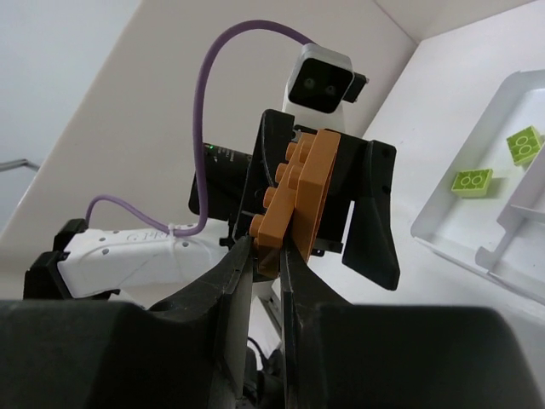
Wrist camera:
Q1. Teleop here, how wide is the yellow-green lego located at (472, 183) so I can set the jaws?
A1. 0.047 m.

